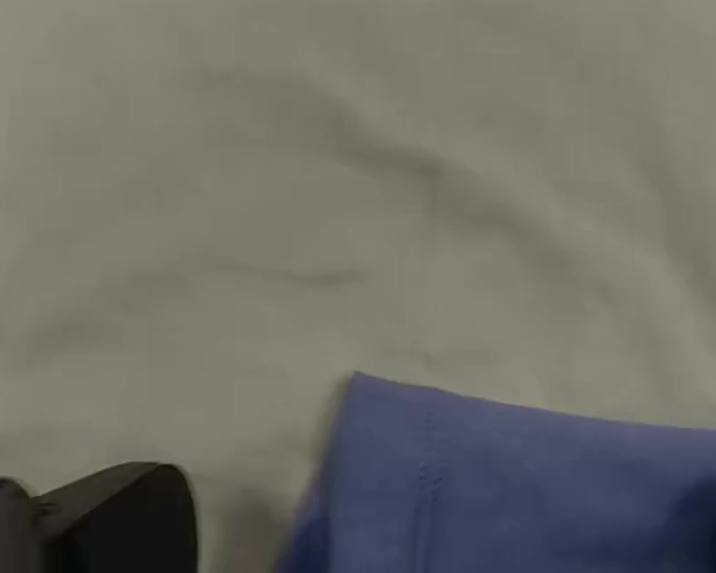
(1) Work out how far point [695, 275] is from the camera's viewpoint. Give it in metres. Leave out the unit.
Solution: 0.104
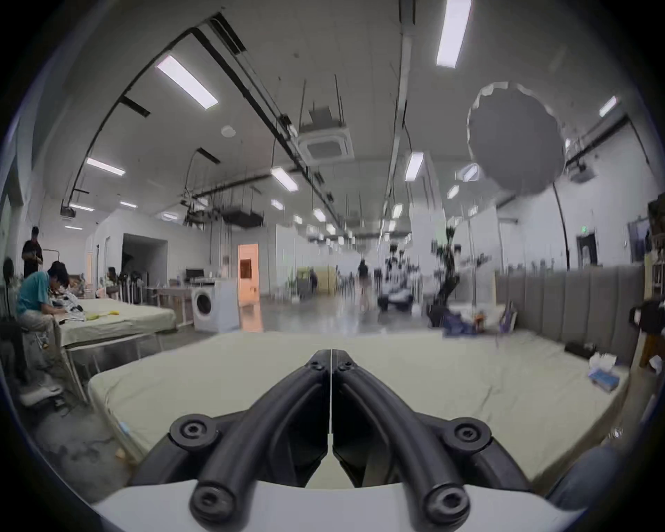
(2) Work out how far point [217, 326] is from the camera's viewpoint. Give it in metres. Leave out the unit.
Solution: 2.557
